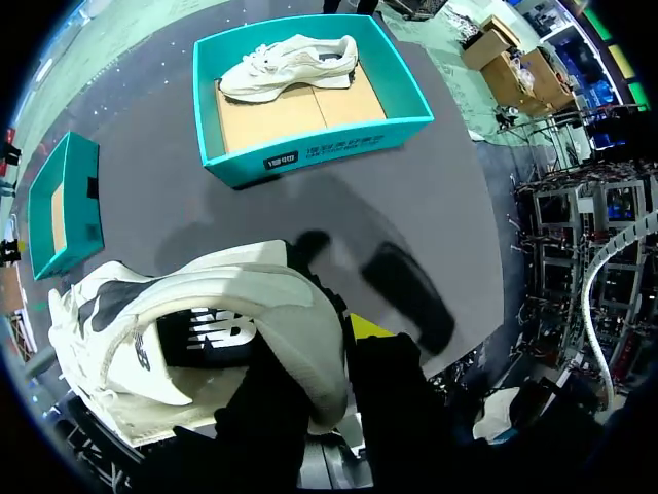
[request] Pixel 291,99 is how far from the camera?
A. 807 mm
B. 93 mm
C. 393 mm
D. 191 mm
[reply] C.
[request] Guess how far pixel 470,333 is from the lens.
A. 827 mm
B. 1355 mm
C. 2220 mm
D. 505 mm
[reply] D.
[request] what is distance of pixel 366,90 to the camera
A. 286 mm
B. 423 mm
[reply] B.
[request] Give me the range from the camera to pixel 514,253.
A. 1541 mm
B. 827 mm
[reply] A.
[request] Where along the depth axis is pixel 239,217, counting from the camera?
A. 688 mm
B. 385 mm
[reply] B.
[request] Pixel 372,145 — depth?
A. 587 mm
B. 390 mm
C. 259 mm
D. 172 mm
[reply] B.
